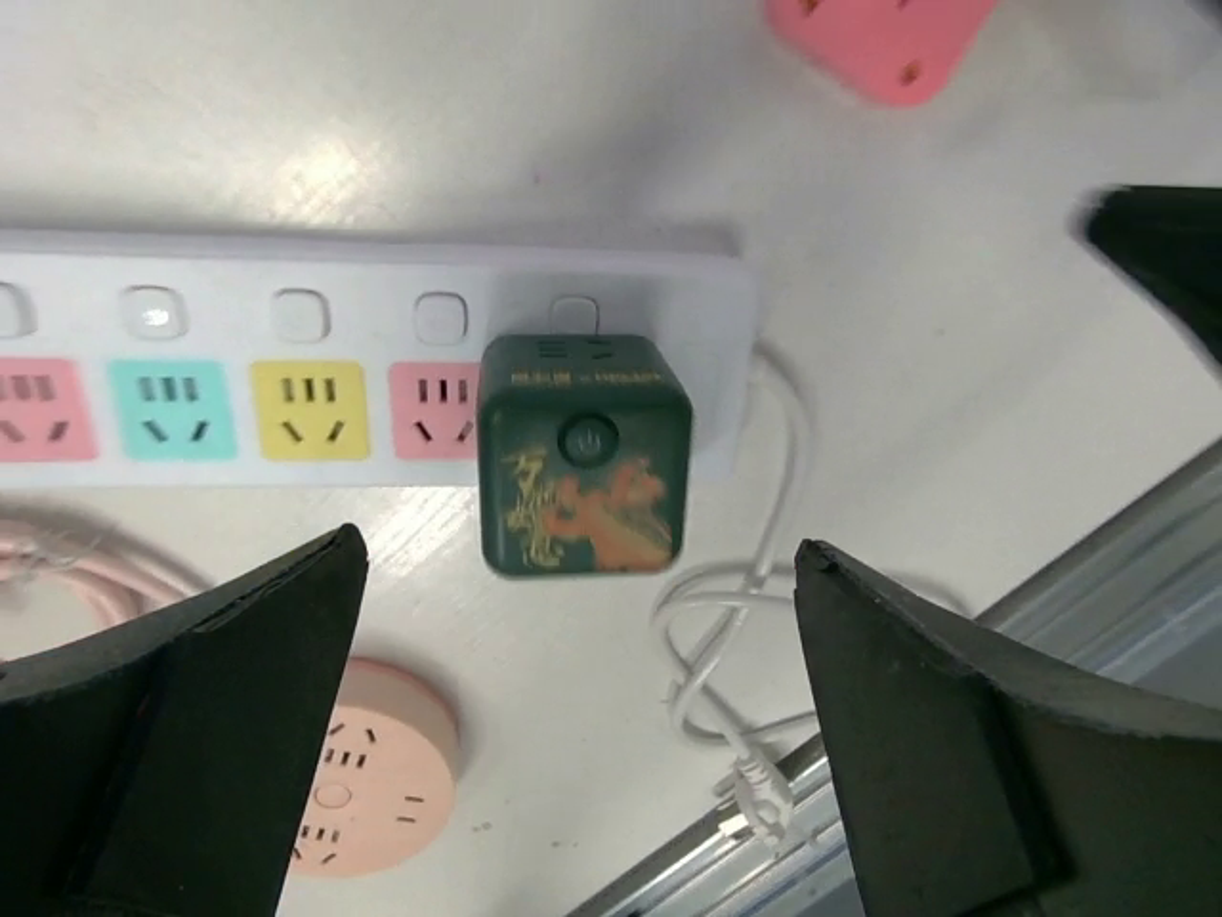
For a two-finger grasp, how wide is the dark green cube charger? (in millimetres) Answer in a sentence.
The physical width of the dark green cube charger comes out to 55 millimeters.
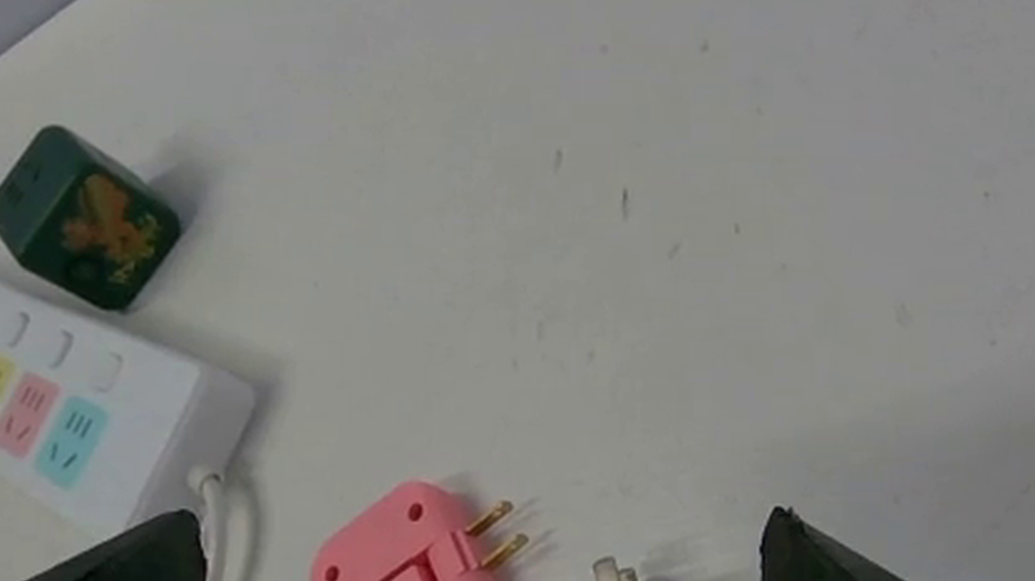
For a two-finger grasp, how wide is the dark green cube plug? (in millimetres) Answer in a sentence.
The physical width of the dark green cube plug comes out to 75 millimeters.
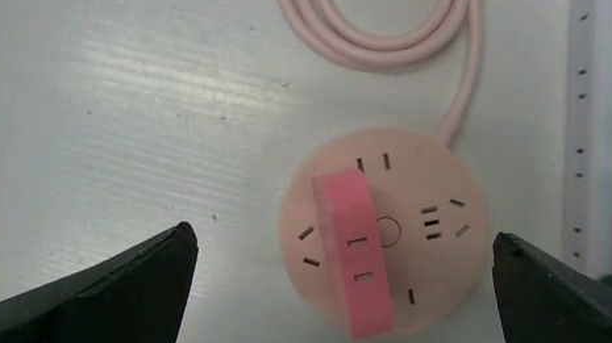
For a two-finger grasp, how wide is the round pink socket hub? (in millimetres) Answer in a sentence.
The physical width of the round pink socket hub comes out to 101 millimeters.
